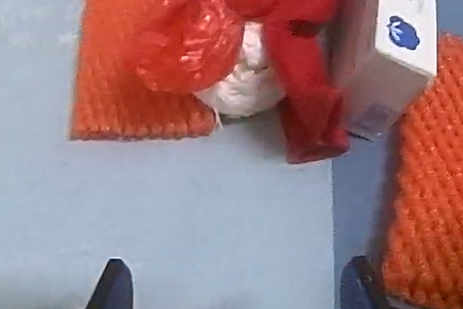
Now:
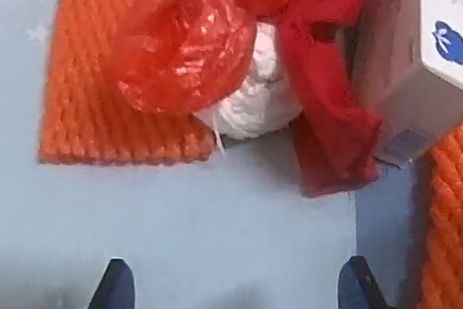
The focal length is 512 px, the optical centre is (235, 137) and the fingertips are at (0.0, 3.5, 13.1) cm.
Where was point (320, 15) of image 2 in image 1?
[298, 14]
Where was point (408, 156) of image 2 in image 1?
[376, 130]
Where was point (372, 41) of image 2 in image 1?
[346, 34]
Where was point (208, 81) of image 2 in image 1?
[206, 66]
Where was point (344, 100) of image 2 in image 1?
[321, 83]
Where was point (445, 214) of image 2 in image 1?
[408, 178]
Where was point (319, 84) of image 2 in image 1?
[299, 70]
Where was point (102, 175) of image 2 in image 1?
[123, 150]
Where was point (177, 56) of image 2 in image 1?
[181, 48]
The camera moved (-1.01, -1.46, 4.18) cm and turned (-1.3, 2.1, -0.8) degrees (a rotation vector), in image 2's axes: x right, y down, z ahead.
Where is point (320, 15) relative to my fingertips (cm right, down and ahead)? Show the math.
In image 1: (298, 14)
Lens distortion: small
Corrected for the turn = (298, 14) rotated by (1.3, -2.1, 0.8) degrees = (281, 3)
Shift in x = 281 − 320 = -39 px
Pixels from centre = 281 − 235 = 46 px
Depth = (focal length × move right − pixels from centre × move ahead) ÷ shift = (512 × (-1.01) − 46 × 4.18) ÷ (-39) = (-517.12 − 192.28) ÷ (-39) = -709.4 ÷ (-39) = 18.2 cm
Right of the camera ≈ 3.1 cm
Down from the camera ≈ -4.5 cm
From the fingertips = (right, down, depth) − fingertips = (3.1, -4.5, 18.2) − (0.0, 3.5, 13.1) = (3.1, -8.0, 5.1) cm
Between the fingers? no
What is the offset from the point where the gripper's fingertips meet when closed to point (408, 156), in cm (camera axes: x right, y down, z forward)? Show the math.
In image 1: (376, 130)
Lens distortion: small
Corrected for the turn = (376, 130) rotated by (1.3, -2.1, 0.8) degrees = (356, 120)
Shift in x = 356 − 408 = -52 px
Pixels from centre = 356 − 235 = 121 px
Depth = (focal length × move right − pixels from centre × move ahead) ÷ shift = (512 × (-1.01) − 121 × 4.18) ÷ (-52) = (-517.12 − 505.78) ÷ (-52) = -1022.9 ÷ (-52) = 19.7 cm
Right of the camera ≈ 6.9 cm
Down from the camera ≈ 0.8 cm
From the fingertips = (right, down, depth) − fingertips = (6.9, 0.8, 19.7) − (0.0, 3.5, 13.1) = (6.9, -2.7, 6.6) cm
Between the fingers? no
